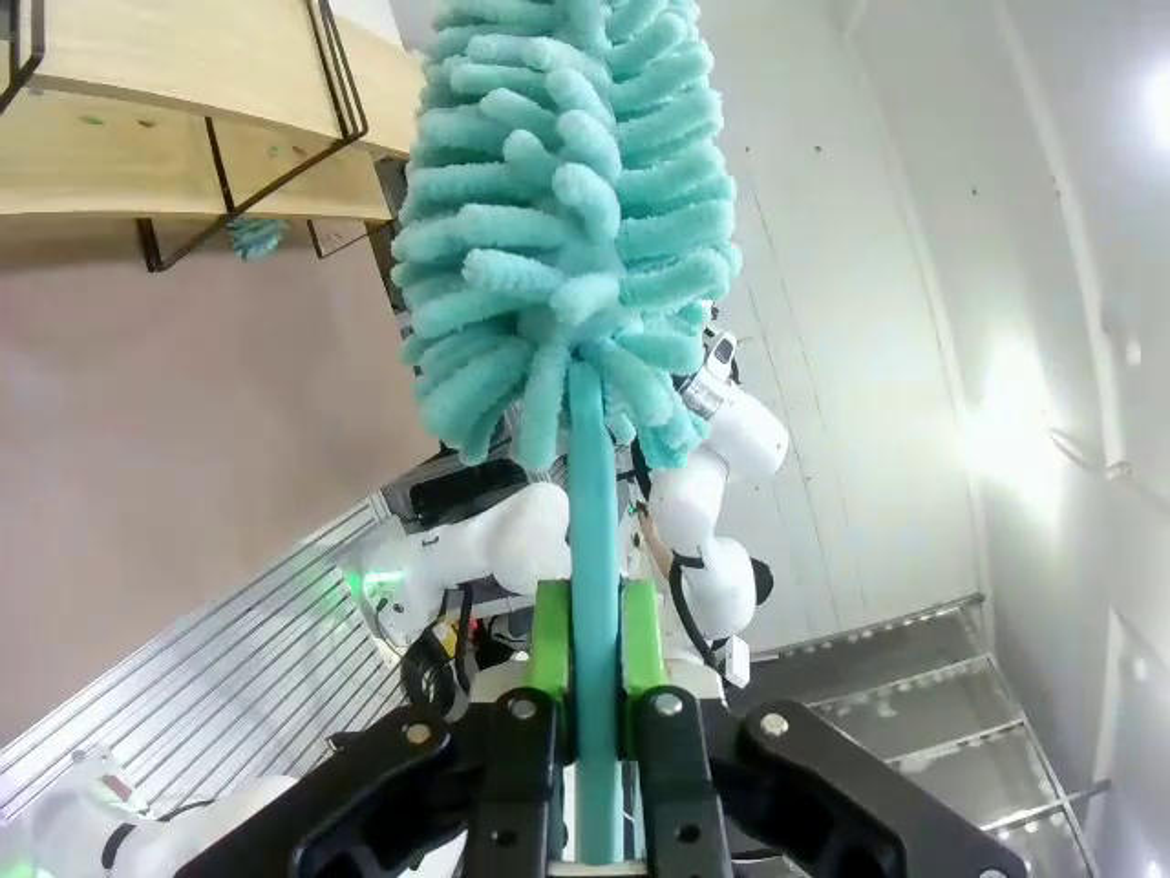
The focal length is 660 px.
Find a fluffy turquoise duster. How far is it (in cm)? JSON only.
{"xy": [571, 211], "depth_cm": 11.6}
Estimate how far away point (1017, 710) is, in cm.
270.7
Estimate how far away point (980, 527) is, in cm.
352.3
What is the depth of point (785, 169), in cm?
325.3
